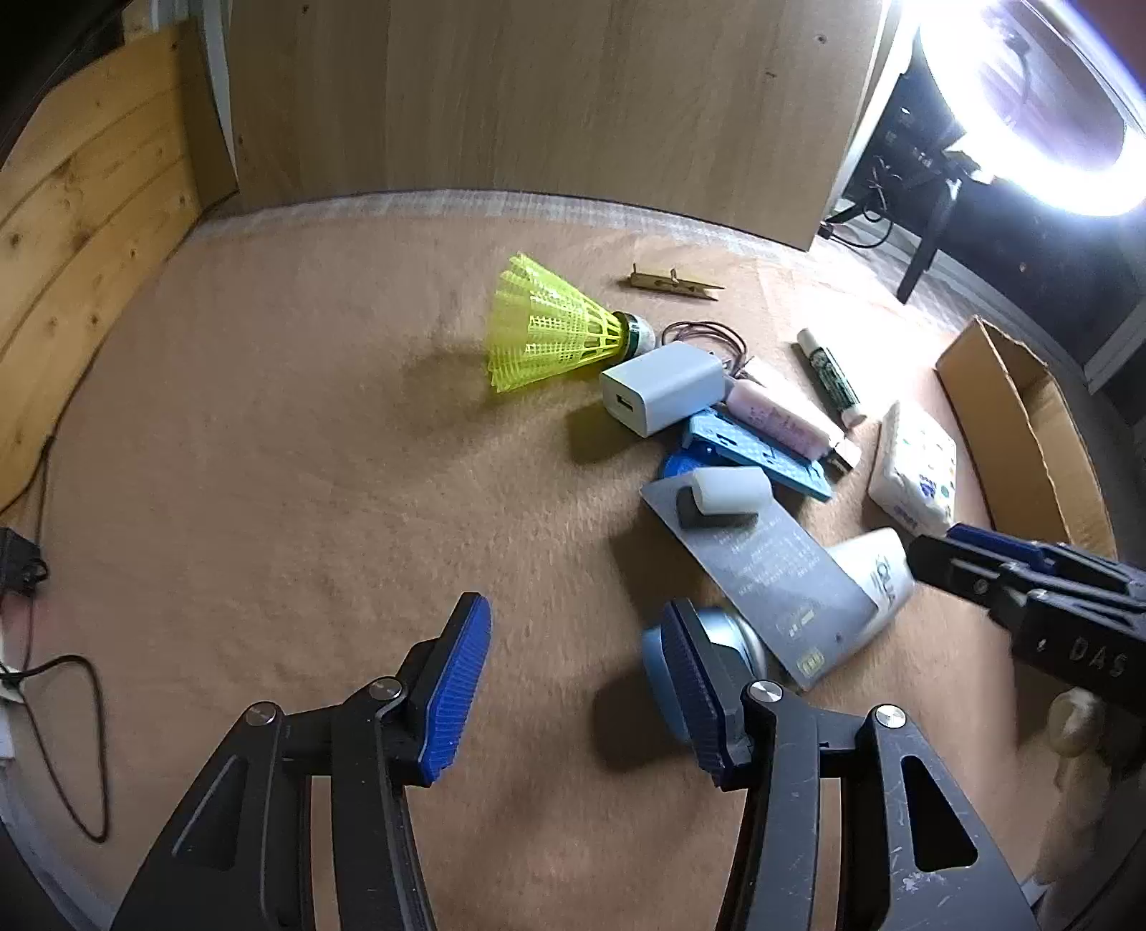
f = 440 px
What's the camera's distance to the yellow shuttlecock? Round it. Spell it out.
eighteen centimetres

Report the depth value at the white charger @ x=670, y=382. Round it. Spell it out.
eighteen centimetres

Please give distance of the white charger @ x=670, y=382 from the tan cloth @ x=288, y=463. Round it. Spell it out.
eighteen centimetres

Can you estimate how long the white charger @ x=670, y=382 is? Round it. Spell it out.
six centimetres

